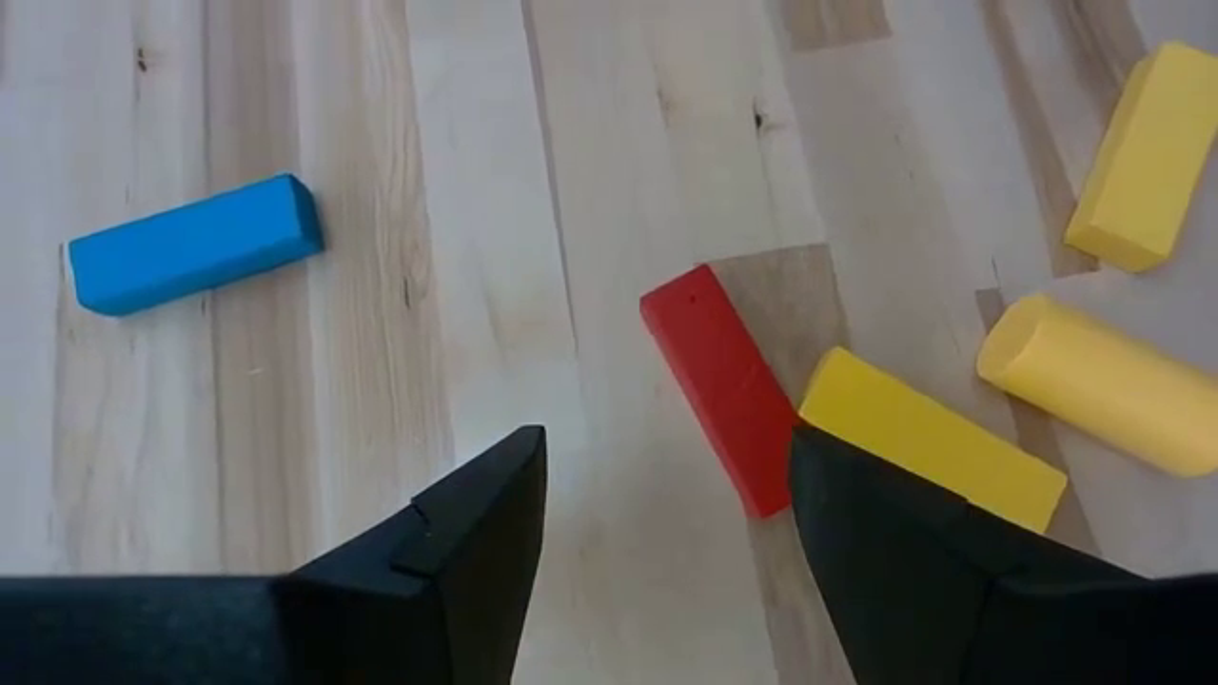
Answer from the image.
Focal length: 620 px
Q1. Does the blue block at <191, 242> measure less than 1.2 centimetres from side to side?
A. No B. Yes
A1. A. No

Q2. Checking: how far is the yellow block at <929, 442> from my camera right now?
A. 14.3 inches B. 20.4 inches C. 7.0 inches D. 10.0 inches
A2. C. 7.0 inches

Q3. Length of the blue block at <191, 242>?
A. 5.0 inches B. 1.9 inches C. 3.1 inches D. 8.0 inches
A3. C. 3.1 inches

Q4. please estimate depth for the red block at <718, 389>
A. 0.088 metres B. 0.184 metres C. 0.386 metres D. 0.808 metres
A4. B. 0.184 metres

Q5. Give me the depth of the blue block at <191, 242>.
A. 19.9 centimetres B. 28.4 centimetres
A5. A. 19.9 centimetres

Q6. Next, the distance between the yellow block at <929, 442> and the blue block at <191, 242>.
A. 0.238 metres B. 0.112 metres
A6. A. 0.238 metres

